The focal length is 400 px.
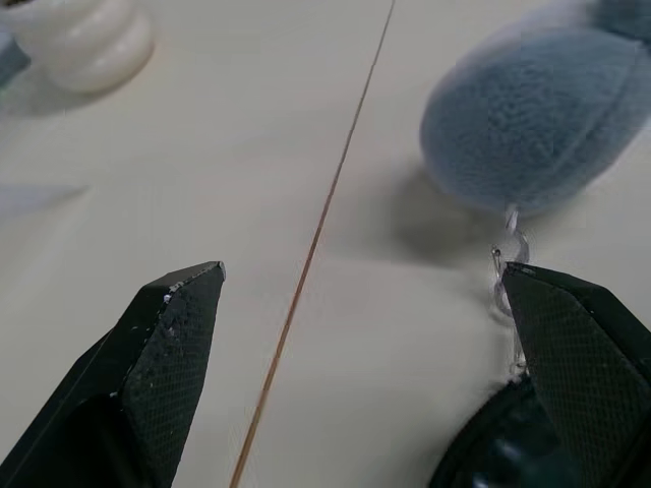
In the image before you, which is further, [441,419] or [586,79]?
[441,419]

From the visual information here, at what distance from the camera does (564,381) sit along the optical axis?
2.91 inches

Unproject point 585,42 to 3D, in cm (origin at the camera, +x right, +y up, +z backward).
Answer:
(7.3, 5.8, -11.1)

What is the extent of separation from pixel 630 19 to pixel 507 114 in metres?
0.038

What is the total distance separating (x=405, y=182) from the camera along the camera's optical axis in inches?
7.62

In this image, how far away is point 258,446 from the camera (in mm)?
148

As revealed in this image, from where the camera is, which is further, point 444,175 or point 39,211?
point 39,211

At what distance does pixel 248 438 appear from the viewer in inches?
5.94

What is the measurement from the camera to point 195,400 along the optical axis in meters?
0.080

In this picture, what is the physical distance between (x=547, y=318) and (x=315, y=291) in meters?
0.109

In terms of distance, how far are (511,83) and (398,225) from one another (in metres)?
0.077

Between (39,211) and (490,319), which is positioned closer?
(490,319)

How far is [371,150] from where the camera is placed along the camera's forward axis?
0.212m

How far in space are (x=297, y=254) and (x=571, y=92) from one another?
0.124 metres

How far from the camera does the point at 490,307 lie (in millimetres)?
148

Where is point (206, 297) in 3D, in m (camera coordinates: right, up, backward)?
(-0.026, -0.011, -0.090)

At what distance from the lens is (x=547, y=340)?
3.15 inches
